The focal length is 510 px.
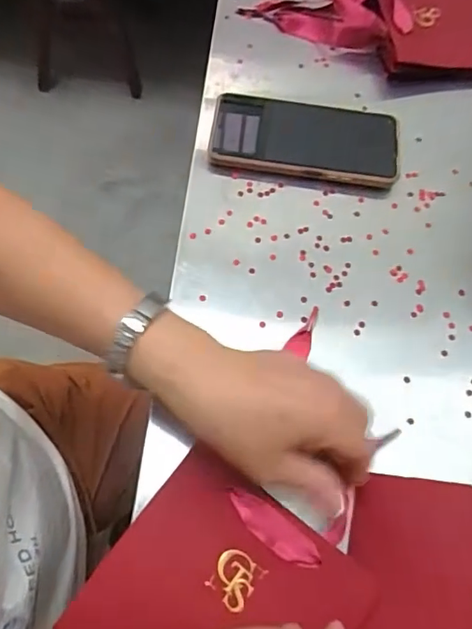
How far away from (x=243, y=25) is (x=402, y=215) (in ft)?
0.876

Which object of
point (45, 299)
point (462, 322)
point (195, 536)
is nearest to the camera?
point (45, 299)

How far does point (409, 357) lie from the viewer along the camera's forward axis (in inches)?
15.27

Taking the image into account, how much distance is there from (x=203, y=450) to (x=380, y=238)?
0.761ft

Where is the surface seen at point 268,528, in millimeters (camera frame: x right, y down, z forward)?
(19, 131, 310)

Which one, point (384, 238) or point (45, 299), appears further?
point (384, 238)

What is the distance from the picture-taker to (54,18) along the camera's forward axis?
4.847 feet

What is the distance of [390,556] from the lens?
0.310 meters

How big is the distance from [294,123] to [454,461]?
1.006ft

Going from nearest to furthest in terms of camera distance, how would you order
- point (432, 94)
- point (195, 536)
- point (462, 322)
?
point (195, 536)
point (462, 322)
point (432, 94)

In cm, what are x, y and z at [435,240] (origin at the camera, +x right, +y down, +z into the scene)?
(16.6, -6.2, 43.5)

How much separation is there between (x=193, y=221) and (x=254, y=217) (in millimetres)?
52

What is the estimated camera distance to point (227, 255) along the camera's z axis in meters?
0.407

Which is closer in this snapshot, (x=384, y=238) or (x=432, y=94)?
(x=384, y=238)

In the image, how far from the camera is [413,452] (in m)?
0.362

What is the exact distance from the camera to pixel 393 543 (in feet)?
1.025

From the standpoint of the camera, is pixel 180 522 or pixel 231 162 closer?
pixel 180 522

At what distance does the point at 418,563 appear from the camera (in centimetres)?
30.6

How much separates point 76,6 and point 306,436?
1.563 meters

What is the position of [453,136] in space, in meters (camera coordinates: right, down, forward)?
(0.200, -0.164, 0.482)

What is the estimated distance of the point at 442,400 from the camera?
377 millimetres

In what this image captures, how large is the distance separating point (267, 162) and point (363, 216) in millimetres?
94

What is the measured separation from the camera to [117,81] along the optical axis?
1555 mm
